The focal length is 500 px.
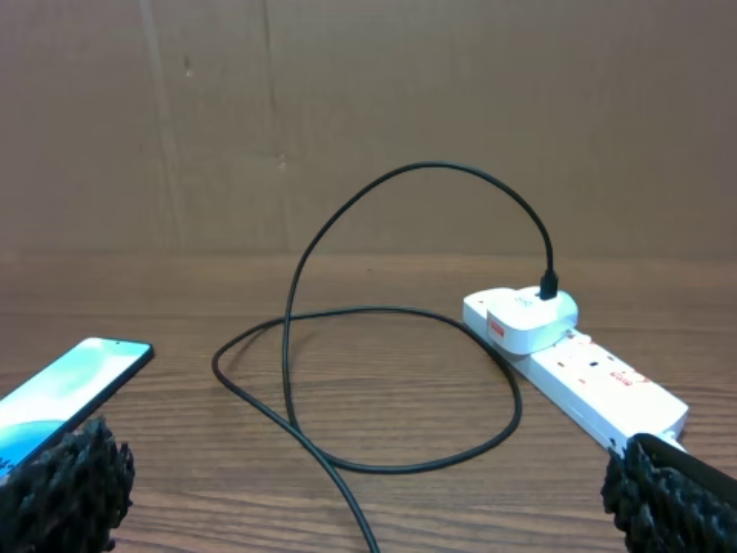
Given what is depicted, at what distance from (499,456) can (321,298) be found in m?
0.267

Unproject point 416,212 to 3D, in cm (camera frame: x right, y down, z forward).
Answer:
(6.0, -7.9, 61.4)

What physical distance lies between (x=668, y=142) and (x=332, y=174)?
38.6 centimetres

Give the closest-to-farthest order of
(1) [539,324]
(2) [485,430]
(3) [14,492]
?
1. (3) [14,492]
2. (2) [485,430]
3. (1) [539,324]

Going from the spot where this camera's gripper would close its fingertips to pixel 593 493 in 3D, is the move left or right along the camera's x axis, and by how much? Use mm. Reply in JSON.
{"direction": "right", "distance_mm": 134}

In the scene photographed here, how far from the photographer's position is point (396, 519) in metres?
0.289

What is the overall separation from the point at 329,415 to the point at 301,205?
1.069 ft

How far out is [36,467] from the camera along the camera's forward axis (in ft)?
0.248

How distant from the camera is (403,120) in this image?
57.1 cm

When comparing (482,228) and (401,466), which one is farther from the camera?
(482,228)

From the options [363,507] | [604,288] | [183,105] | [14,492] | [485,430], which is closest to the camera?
[14,492]

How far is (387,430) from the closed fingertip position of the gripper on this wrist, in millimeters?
271

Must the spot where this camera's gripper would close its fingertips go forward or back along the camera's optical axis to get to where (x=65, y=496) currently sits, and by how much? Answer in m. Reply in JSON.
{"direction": "back", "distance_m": 0.019}

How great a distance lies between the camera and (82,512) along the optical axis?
0.265 ft

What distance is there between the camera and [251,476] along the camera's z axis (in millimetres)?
323

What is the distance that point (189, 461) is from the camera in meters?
0.337

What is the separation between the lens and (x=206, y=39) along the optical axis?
22.08 inches

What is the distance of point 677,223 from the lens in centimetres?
58.1

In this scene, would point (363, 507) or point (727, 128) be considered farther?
point (727, 128)

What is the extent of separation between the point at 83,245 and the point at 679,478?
754 millimetres

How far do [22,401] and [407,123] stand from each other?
45.3cm

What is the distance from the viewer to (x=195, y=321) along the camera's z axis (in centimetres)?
50.3

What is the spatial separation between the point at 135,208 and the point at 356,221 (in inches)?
11.45

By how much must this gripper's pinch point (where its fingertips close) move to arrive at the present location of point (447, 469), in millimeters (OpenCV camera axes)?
(49, 90, 226)

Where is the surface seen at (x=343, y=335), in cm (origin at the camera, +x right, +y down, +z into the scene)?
(-2.3, 5.5, 46.8)

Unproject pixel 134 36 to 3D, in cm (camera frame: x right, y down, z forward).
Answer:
(-26.6, -27.3, 56.8)

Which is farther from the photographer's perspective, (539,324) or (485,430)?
(539,324)
